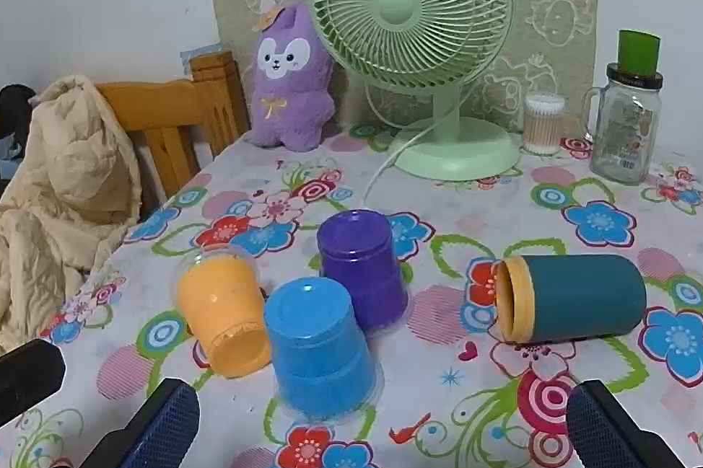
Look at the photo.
1. In the real world, how wide is the blue cup near (x=322, y=363)? Give it in m. A rough figure will do.
0.06
2. Which sits further from the lens, the purple plush rabbit near (x=290, y=109) or the orange cup near (x=218, y=292)?
purple plush rabbit
3. What's the depth to the blue cup near (x=322, y=363)? Give it in m. A rough figure will do.
0.25
4. Tell me how far into the scene the purple cup near (x=354, y=240) sits, measured from the camera. Give it in m. A rough figure will do.
0.30
